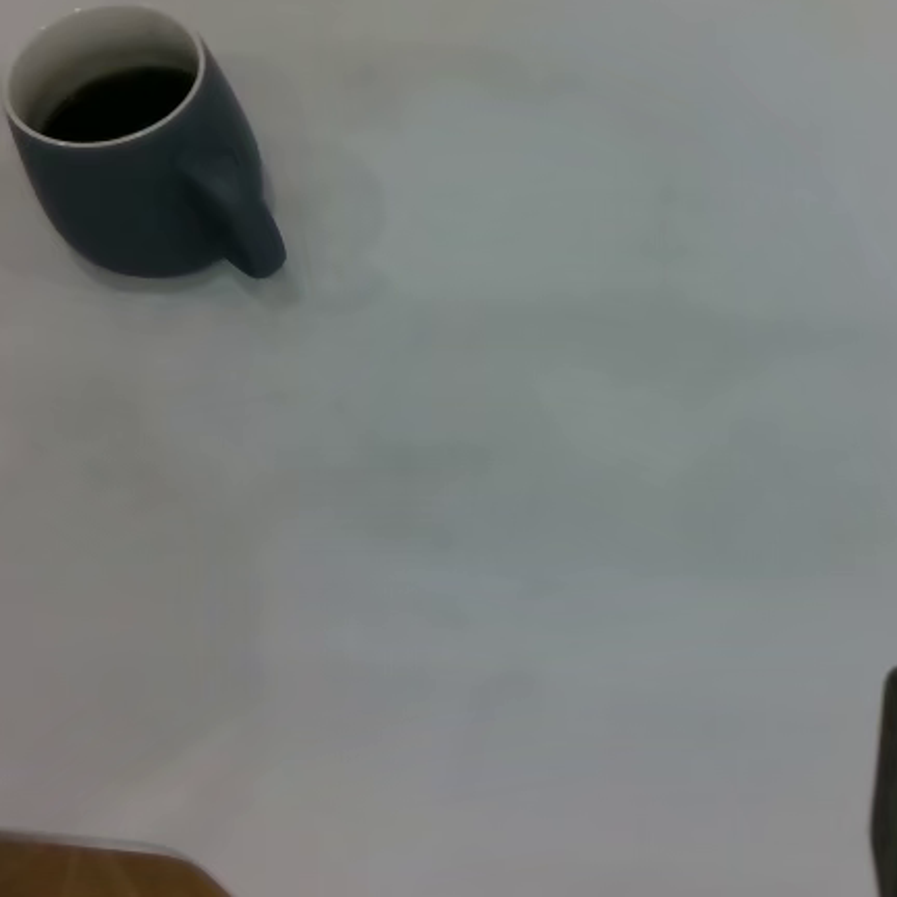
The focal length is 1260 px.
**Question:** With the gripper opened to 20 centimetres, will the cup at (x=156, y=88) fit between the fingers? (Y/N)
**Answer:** Y

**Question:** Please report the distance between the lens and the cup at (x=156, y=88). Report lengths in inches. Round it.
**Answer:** 21 inches

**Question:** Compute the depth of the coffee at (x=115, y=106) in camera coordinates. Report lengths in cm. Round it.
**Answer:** 55 centimetres

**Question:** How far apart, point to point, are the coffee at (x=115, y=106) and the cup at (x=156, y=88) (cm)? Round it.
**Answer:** 2 centimetres

